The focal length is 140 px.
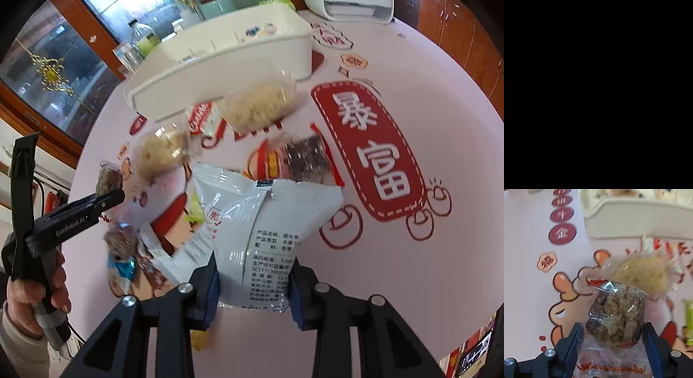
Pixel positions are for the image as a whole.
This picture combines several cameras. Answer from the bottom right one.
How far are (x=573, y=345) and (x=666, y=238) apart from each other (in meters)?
0.260

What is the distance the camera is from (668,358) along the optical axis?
0.220ft

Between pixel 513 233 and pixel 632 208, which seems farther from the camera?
pixel 513 233

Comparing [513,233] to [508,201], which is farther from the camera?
[508,201]

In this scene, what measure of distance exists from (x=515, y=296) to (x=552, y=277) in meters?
0.068

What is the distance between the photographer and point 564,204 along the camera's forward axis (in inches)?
12.18

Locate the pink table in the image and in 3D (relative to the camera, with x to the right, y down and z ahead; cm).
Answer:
(507,283), at (-15.6, -0.1, 20.8)

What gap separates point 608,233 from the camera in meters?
0.231

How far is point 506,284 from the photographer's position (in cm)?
20.8

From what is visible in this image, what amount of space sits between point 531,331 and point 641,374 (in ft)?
0.498

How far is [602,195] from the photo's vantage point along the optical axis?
274 mm

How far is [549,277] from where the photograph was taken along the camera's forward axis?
21.2 centimetres

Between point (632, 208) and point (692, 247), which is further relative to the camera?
point (692, 247)

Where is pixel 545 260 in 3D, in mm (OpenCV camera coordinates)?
(-90, -40, 228)

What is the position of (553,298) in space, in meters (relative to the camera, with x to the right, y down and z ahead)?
(-0.065, 0.020, 0.196)

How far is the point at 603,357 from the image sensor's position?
3.80 inches

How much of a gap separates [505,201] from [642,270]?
1.668 ft

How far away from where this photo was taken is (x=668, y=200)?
0.299 meters
